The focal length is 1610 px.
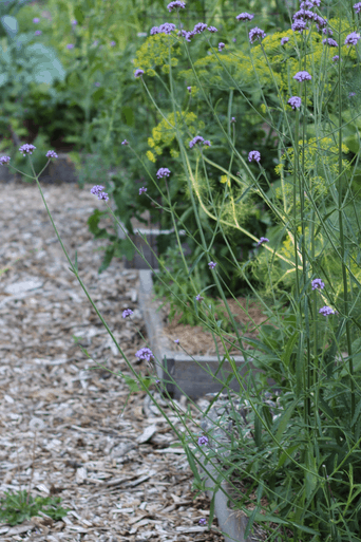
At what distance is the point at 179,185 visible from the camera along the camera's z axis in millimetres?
6981

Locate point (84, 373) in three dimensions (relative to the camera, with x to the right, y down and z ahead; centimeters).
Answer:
(-42, 45, 704)

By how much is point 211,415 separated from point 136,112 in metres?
2.98

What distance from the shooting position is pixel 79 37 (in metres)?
11.9

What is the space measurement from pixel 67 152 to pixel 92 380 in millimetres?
4625

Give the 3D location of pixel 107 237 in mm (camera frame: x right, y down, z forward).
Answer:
(-395, -182, 8648)

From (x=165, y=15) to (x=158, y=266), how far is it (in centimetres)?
128

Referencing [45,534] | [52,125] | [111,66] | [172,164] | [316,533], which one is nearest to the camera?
[316,533]

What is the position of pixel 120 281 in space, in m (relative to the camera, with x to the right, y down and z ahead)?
(-0.31, 0.06, 8.44)

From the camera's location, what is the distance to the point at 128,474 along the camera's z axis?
5626 mm

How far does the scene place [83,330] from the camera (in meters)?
7.66

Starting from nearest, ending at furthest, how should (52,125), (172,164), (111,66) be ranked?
(172,164)
(111,66)
(52,125)

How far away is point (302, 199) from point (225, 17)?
14.1ft

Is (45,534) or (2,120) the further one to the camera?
(2,120)

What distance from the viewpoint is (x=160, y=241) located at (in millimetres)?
7237

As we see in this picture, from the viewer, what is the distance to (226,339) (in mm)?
4330

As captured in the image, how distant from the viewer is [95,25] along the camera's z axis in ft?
33.2

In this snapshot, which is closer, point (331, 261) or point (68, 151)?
point (331, 261)

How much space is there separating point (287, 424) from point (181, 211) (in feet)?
10.9

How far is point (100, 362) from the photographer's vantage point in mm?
7138

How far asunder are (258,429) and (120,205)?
129 inches

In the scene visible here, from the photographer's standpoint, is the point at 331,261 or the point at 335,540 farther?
the point at 331,261

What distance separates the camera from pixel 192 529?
4.96 m
